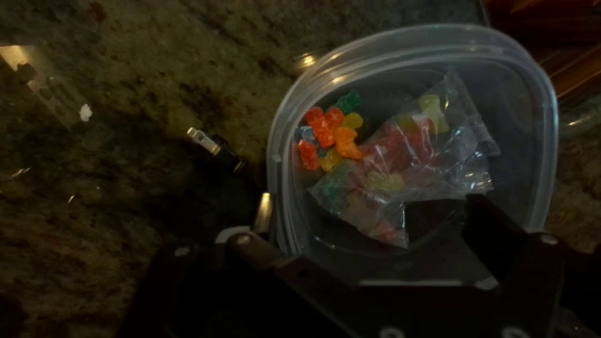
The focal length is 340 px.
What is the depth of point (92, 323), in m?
0.28
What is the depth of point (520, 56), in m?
0.17
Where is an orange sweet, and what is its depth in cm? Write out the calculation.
Location: (346, 143)
Endpoints: (341, 126), (351, 158)
Size in the image = √((351 − 341)² + (158 − 126)²) = 34 px
Real size ≈ 2.3 cm
Depth = focal length × real size ÷ size in the image = 340 × 2.3 ÷ 34 = 23.0 cm
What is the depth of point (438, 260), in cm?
24.5
